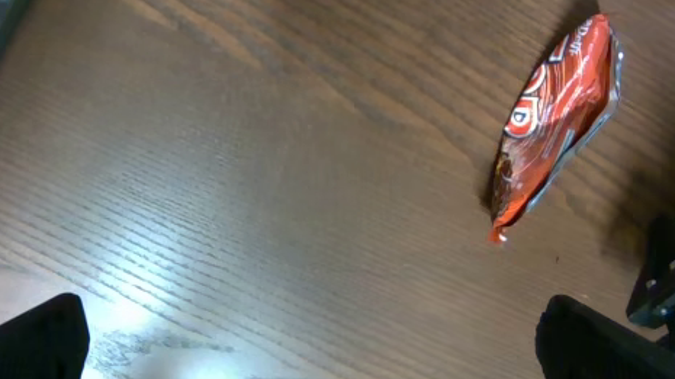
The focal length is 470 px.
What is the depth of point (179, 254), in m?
0.316
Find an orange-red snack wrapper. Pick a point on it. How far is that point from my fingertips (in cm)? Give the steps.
Where the fingertips would meet: pixel (306, 322), depth: about 9.5 cm
Orange-red snack wrapper: pixel (566, 102), depth: about 31.4 cm
Ahead = object depth - fingertip depth = 31.4 - 9.5 = 21.9 cm
Right of the fingertips: about 17.2 cm
Down from the fingertips: about -6.9 cm
Distance = sqrt(ahead^2 + right^2 + down^2) = sqrt(21.9^2 + 17.2^2 + (-6.9)^2) = 28.7 cm
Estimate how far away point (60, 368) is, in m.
0.086
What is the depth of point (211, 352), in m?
0.324
